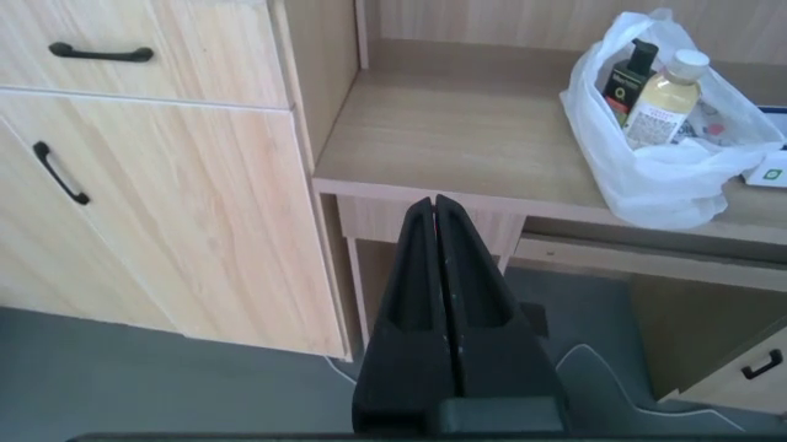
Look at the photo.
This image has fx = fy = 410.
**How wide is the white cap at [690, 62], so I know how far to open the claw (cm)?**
Around 3.3 cm, I'd say.

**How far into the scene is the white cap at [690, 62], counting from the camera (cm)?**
The white cap at [690, 62] sits about 40.7 cm away.

